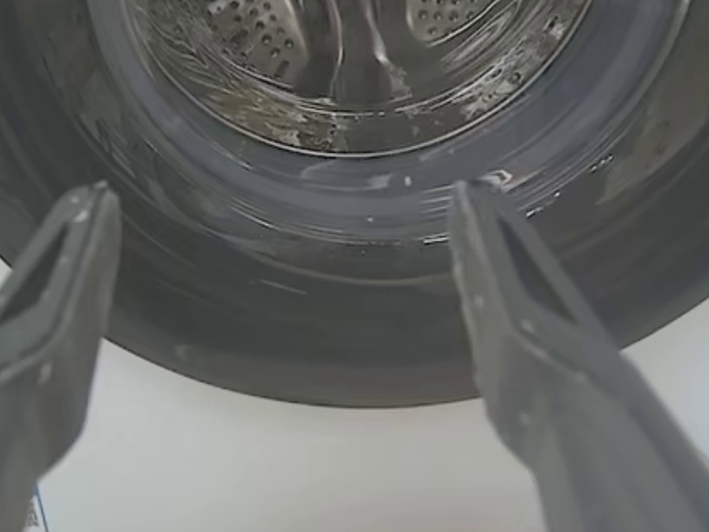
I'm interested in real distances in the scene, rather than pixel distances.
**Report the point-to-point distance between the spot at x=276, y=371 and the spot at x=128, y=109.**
6.7in.

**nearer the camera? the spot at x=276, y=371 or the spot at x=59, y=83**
The spot at x=59, y=83.

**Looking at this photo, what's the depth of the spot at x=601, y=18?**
18.5in.

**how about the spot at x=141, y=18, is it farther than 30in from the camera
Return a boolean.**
False

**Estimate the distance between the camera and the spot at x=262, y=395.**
19.9in.

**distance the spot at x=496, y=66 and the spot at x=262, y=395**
9.4in.

